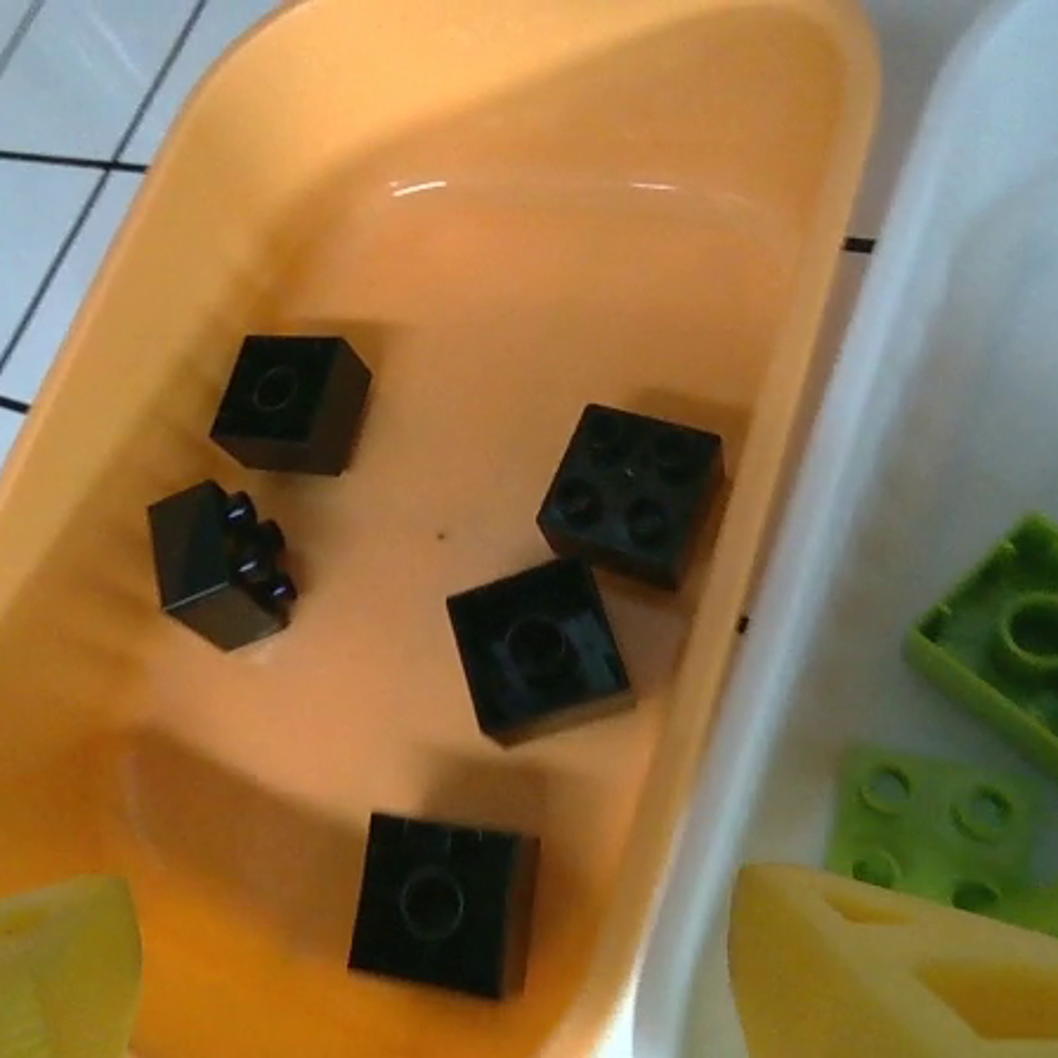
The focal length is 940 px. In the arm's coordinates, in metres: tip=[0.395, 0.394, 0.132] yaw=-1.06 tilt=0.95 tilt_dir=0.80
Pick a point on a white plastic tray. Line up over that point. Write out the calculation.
White plastic tray: pixel (974, 355)
Going straight down, the gripper lands at: (629, 962)
Gap right in the picture ~ 0.087 m
Gap up in the picture ~ 0.117 m
Picture right, in the arm's axes = (cos(yaw), sin(yaw)) = (cos(-1.06), sin(-1.06)) = (0.489, -0.872)
Picture up, in the arm's axes = (-sin(yaw), cos(yaw)) = (0.872, 0.489)
Move = gap right * picture right + gap up * picture up = 0.087 * (0.489, -0.872) + 0.117 * (0.872, 0.489) = (0.145, -0.019) m
Target = tip + move = (0.395, 0.394) + (0.145, -0.019) = (0.540, 0.375) m
Distance to move = sqrt(0.145**2 + (-0.019)**2) = 0.146 m
Lined up before the move (within 0.02 m)? 0.146 >= 0.02, so no
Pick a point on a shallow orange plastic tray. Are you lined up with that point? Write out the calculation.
Shallow orange plastic tray: pixel (362, 142)
Going straight down, the gripper lands at: (629, 962)
Gap right in the picture ~ -0.045 m
Gap up in the picture ~ 0.213 m
Picture right, in the arm's axes = (cos(yaw), sin(yaw)) = (cos(-1.06), sin(-1.06)) = (0.489, -0.872)
Picture up, in the arm's axes = (-sin(yaw), cos(yaw)) = (0.872, 0.489)
Move = gap right * picture right + gap up * picture up = -0.045 * (0.489, -0.872) + 0.213 * (0.872, 0.489) = (0.164, 0.143) m
Target = tip + move = (0.395, 0.394) + (0.164, 0.143) = (0.559, 0.537) m
Distance to move = sqrt(0.164**2 + 0.143**2) = 0.218 m
Lined up (within 0.02 m)? 0.218 >= 0.02, so no
